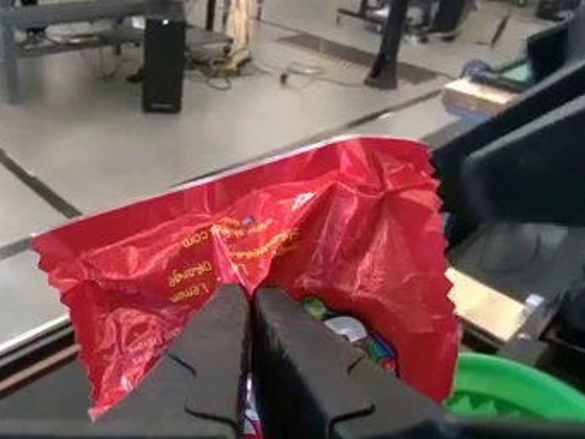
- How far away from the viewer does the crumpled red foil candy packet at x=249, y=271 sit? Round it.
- About 0.1 m
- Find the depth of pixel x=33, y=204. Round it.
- About 2.3 m
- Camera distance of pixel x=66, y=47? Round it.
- About 3.4 m
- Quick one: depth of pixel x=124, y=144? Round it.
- About 3.0 m
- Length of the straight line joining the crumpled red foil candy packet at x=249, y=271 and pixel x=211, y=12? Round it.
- About 4.9 m
